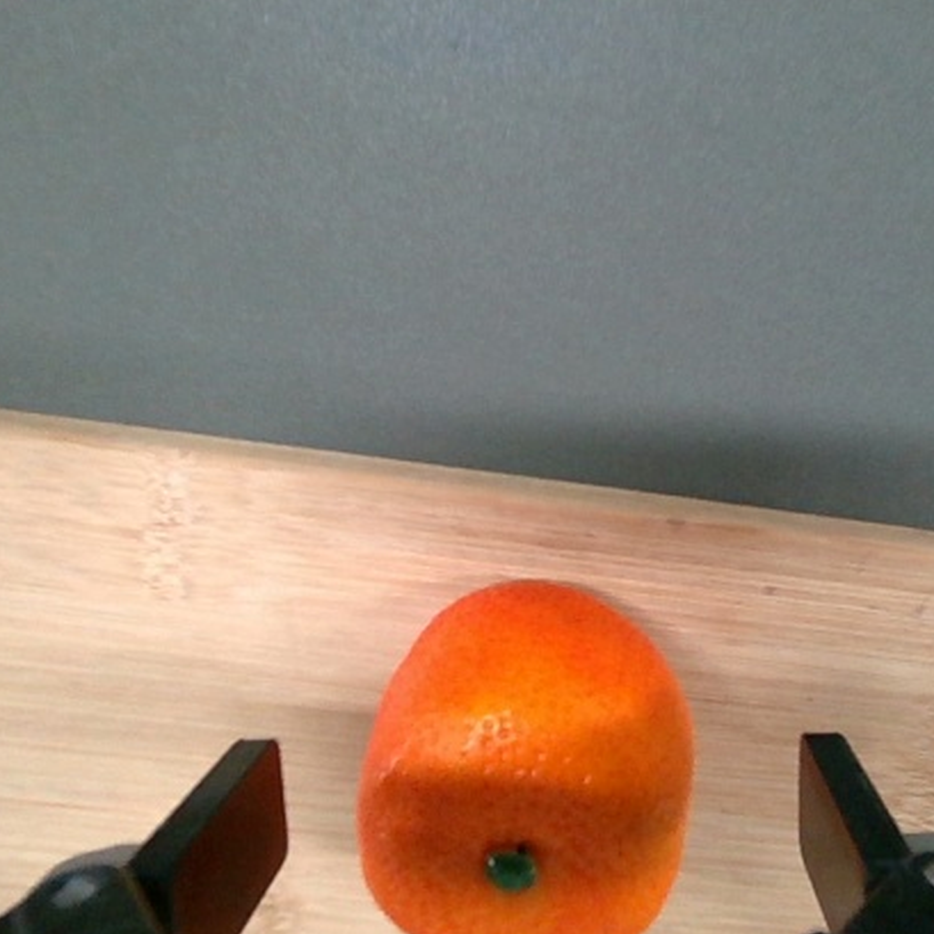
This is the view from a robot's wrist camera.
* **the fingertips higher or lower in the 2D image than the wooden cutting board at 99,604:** Lower.
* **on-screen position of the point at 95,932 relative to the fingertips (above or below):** Below.
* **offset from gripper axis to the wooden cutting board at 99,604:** Left: 103 mm and up: 26 mm.
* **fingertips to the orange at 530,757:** Left: 1 mm, up: 15 mm and back: 17 mm.
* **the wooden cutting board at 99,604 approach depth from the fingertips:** 37 mm.
